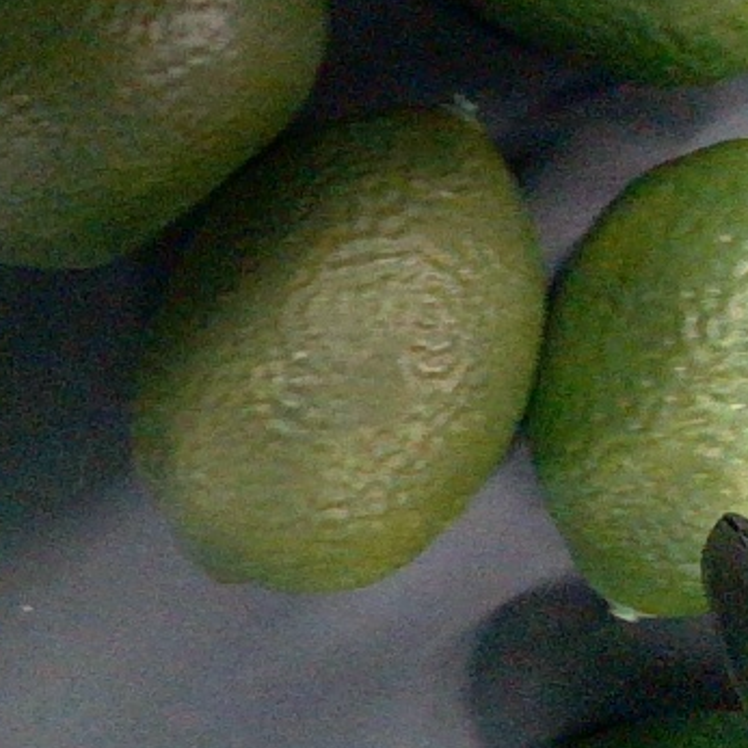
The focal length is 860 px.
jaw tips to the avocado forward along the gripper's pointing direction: 40 mm
